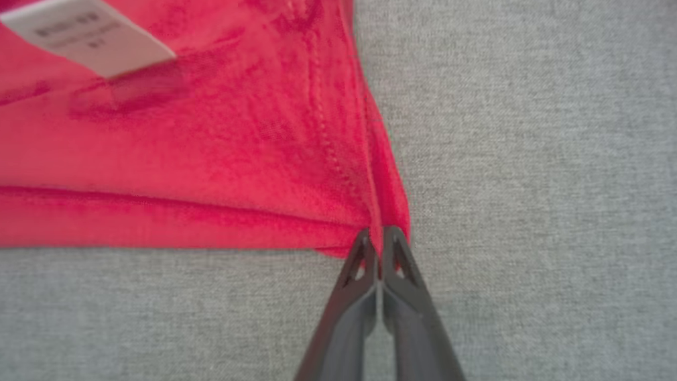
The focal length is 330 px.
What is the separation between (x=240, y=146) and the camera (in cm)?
12.2

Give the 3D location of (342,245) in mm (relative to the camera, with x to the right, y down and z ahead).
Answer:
(1, 19, 110)

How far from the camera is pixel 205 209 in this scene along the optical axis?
0.395 feet

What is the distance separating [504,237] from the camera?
10.6 centimetres

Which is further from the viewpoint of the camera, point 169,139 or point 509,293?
point 169,139

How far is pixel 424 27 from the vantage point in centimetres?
12.5

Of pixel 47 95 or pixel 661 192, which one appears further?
pixel 47 95

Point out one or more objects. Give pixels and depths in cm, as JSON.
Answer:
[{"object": "white label", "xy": [82, 32], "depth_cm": 9.2}]

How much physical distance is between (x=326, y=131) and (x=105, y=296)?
0.10 m

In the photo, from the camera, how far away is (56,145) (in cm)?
12.7

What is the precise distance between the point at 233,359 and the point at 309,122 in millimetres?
85

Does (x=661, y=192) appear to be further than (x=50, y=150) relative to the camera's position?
No

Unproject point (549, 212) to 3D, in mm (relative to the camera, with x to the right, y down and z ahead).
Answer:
(72, 7, 106)

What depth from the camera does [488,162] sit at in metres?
0.11

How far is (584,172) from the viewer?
107 mm

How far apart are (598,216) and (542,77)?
2.10 inches

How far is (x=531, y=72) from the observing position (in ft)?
0.38
